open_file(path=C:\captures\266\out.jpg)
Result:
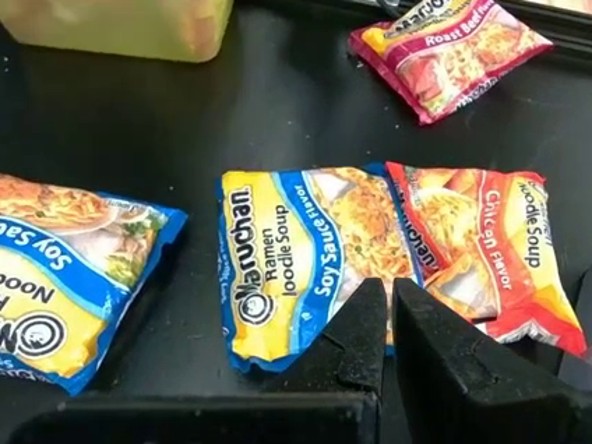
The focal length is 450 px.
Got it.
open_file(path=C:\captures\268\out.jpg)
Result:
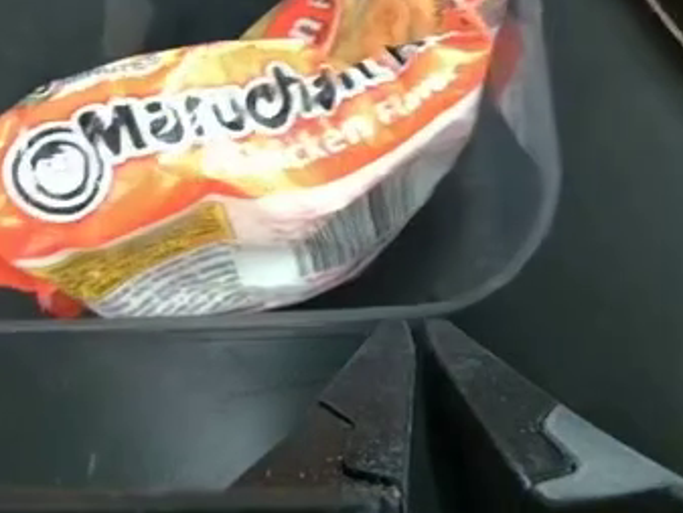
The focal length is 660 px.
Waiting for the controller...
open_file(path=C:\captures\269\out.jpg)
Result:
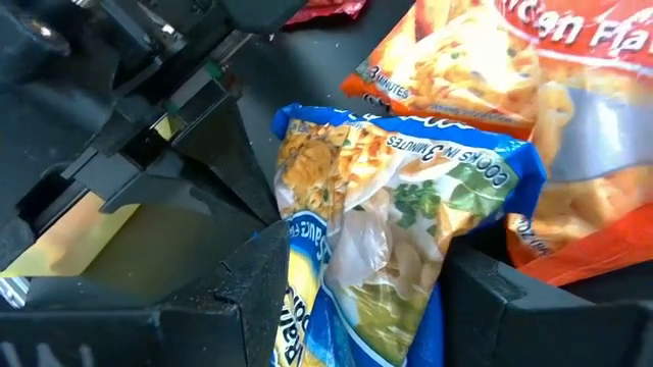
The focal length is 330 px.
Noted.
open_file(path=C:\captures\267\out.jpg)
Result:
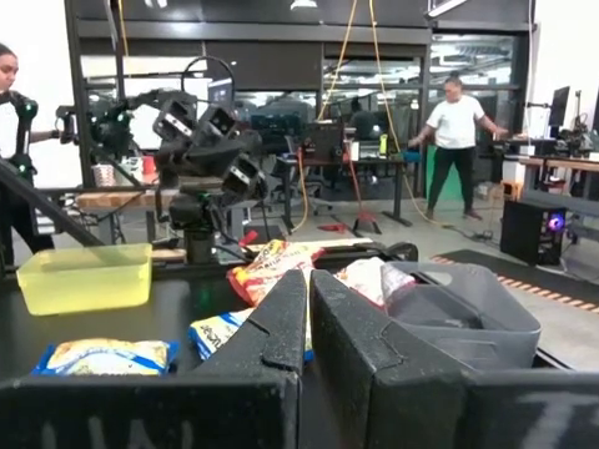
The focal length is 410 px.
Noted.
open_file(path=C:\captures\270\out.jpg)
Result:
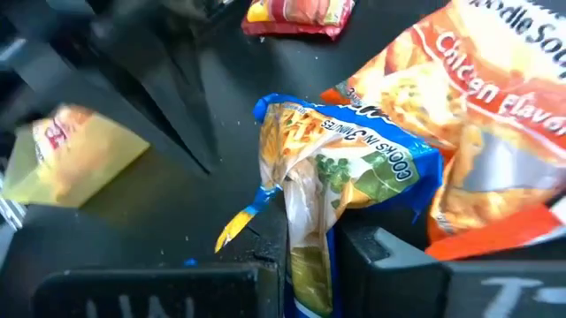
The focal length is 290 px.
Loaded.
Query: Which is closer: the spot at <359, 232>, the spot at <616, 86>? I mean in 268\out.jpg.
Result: spot at <359, 232>
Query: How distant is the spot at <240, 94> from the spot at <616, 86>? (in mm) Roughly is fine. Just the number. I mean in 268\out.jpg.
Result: 128
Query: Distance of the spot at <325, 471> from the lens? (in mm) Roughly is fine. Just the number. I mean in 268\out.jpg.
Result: 62
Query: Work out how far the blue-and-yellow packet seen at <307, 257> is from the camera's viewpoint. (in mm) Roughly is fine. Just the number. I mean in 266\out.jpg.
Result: 267
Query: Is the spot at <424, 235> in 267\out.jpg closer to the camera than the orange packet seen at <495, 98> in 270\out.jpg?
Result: no
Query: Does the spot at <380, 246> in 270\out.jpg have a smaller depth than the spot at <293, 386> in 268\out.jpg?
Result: yes
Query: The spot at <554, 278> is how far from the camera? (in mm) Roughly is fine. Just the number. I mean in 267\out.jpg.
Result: 3066
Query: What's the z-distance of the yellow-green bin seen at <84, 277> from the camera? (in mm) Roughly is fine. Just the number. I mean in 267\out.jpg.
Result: 557
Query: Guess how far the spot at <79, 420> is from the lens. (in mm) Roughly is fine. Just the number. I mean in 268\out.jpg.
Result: 197
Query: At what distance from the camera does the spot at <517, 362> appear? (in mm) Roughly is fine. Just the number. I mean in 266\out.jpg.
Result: 64
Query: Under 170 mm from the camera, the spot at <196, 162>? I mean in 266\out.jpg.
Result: no
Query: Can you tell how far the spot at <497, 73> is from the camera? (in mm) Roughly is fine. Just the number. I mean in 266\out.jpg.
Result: 385
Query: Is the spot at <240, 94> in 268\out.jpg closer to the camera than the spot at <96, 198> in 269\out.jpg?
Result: yes
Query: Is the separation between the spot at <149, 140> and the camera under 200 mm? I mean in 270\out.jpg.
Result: yes
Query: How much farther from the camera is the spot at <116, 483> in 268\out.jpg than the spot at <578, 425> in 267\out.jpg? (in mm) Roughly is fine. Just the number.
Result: 152
